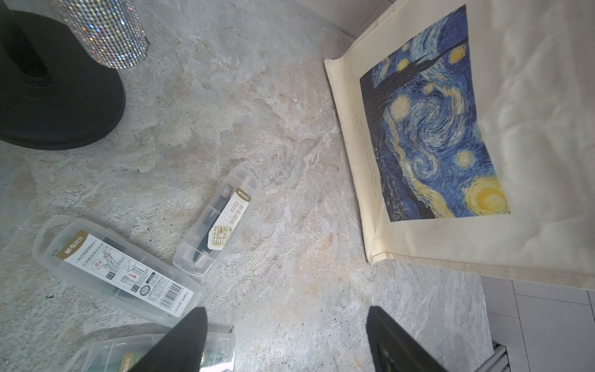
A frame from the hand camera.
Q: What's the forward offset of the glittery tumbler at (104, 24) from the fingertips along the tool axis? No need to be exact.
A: Around 0.08 m forward.
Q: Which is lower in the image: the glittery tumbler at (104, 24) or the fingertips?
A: The fingertips are lower in the image.
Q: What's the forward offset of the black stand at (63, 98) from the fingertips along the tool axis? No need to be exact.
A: Around 0.14 m forward.
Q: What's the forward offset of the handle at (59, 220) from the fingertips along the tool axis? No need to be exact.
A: Around 0.09 m forward.
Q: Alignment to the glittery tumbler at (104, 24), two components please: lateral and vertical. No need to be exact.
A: 0.10 m left and 0.12 m up, then it's aligned.
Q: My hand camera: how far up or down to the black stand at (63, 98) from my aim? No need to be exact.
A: 0.08 m up in the wrist view.
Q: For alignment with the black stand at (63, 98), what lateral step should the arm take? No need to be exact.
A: Roughly 0.20 m left.
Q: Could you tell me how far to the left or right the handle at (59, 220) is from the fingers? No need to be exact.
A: For the handle at (59, 220): 0.20 m left.
